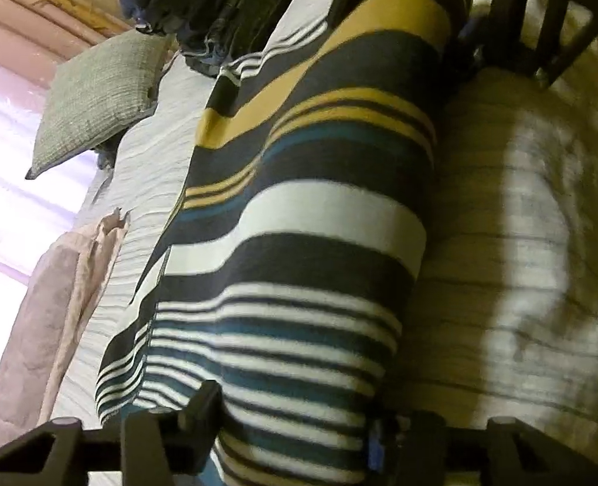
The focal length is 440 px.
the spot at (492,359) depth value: 13 centimetres
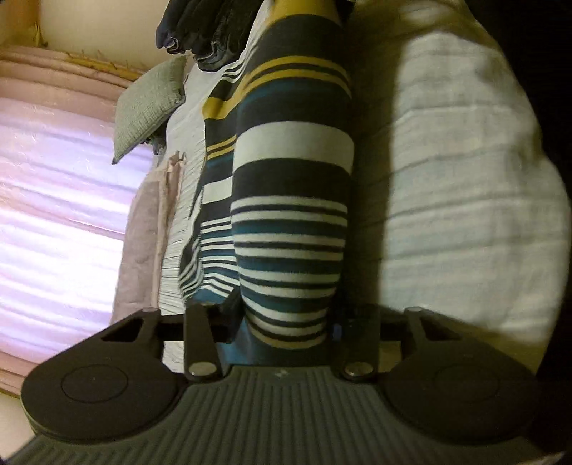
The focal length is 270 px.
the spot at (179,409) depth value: 5 centimetres
